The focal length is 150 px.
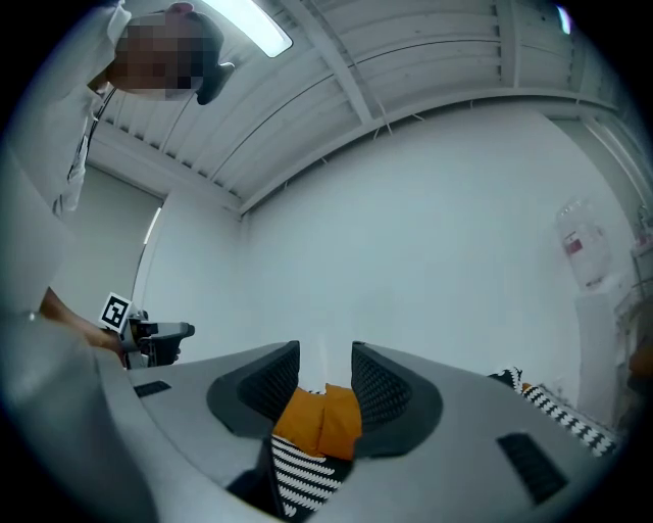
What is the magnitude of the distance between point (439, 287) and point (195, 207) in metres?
2.43

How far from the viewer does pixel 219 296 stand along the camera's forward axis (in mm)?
1489

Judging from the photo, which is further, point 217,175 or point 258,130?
point 217,175

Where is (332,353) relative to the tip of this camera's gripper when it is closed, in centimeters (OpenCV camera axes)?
(4.9, 53.6, 83.1)

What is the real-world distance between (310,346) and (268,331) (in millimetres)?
472

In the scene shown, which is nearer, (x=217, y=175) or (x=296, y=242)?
(x=296, y=242)

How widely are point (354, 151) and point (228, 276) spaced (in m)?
2.00

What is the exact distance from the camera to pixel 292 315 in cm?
119.4

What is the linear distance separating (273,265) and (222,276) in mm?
698

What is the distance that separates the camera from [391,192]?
1054 mm

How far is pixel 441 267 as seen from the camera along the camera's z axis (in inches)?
29.79

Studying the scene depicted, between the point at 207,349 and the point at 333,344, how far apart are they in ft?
4.18

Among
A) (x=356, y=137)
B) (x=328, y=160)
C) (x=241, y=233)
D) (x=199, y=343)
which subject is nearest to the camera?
(x=199, y=343)

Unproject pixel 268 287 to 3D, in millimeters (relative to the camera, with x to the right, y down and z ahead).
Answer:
(-550, 217, 1428)

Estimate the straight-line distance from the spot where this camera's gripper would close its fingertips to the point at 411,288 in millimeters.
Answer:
873

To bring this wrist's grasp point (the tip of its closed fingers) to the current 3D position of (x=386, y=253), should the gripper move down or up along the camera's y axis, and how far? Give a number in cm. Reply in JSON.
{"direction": "up", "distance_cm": 12.6}

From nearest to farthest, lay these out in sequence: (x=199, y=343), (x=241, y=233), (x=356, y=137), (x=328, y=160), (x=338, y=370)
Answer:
(x=338, y=370)
(x=199, y=343)
(x=356, y=137)
(x=328, y=160)
(x=241, y=233)

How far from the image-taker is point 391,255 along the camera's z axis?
0.93 meters

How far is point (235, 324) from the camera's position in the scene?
1540 millimetres

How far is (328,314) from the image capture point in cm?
104.0

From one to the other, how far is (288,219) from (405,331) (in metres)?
1.46

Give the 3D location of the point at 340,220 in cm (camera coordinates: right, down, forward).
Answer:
(11.9, -36.8, 122.6)

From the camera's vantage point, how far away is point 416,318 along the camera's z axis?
0.75 metres

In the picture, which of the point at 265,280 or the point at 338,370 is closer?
the point at 338,370

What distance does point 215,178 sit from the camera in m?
1.62

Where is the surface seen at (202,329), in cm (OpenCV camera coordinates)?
(-121.7, 63.5, 121.4)

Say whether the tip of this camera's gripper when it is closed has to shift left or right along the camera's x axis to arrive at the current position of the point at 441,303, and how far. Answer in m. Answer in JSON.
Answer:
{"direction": "right", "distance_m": 0.633}
